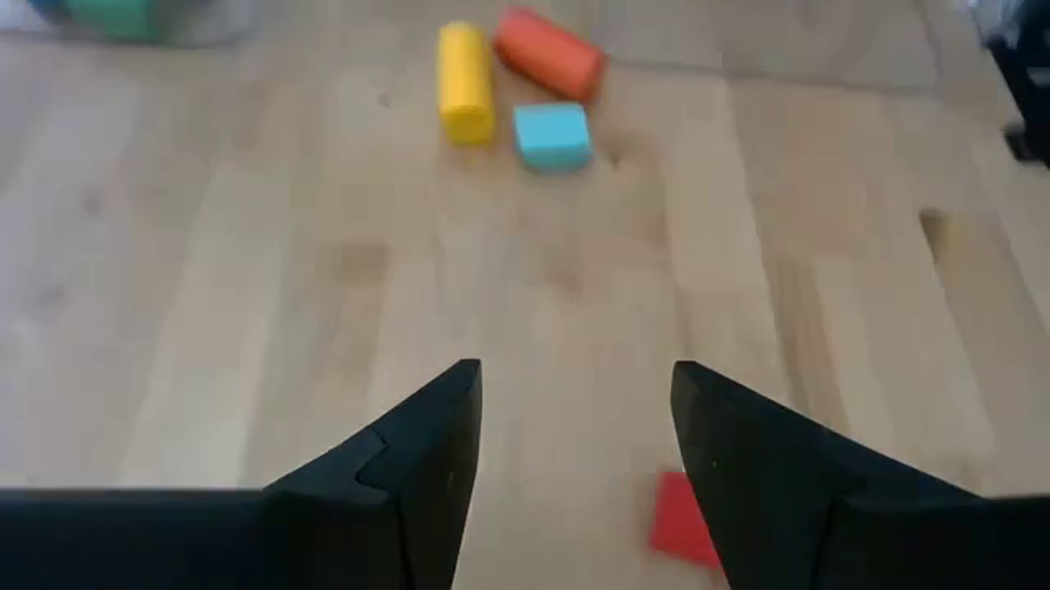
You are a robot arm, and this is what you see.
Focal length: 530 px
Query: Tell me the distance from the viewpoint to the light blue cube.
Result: around 27.2 cm
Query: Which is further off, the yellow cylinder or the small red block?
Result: the yellow cylinder
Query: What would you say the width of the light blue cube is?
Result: around 3.9 cm
